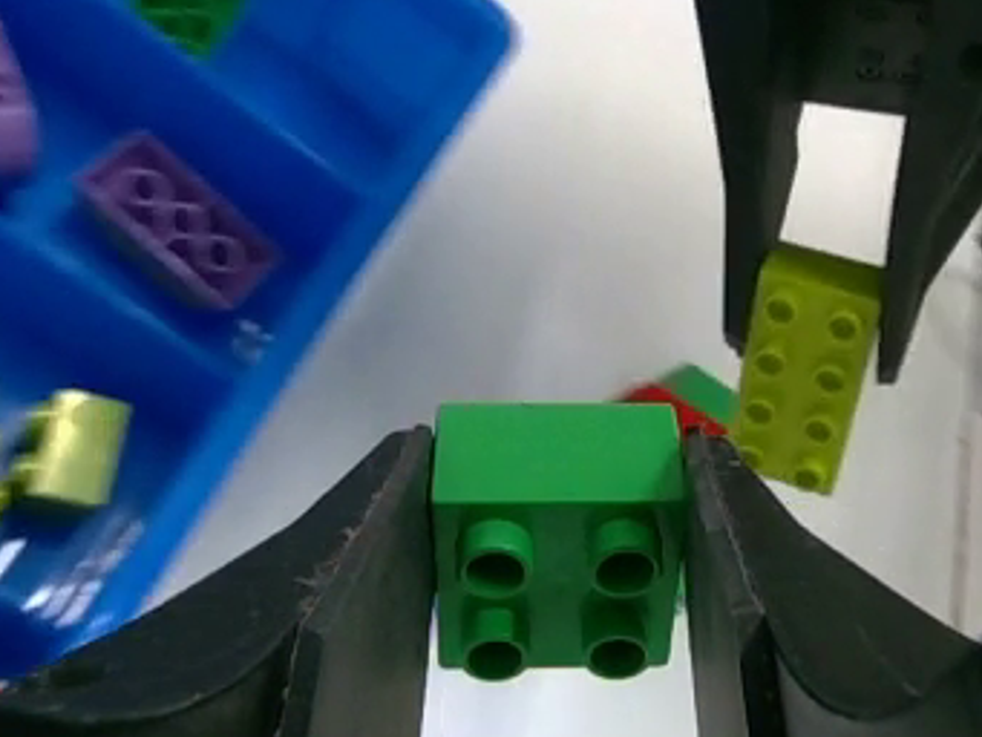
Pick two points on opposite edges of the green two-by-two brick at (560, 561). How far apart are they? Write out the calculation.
Actual span ≈ 3.4 cm
Edges: (560, 404), (560, 666)
Span in pixels = 666 − 404 = 262 px
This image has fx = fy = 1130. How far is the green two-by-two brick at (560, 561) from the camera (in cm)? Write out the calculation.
Depth = focal length × actual span / span in pixels = 1130 × 3.4 / 262 = 14.7 cm
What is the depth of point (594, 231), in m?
0.52
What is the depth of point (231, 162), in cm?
38.1
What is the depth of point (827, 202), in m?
0.63
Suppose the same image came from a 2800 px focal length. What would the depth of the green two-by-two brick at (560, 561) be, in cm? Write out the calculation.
Depth = focal length × actual span / span in pixels = 2800 × 3.4 / 262 = 36.3 cm
